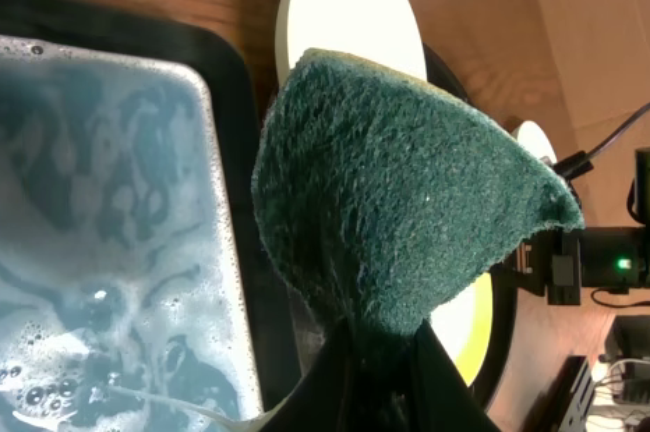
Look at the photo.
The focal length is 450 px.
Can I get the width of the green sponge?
Looks like 53 mm.
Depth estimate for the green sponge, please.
That's 87 mm.
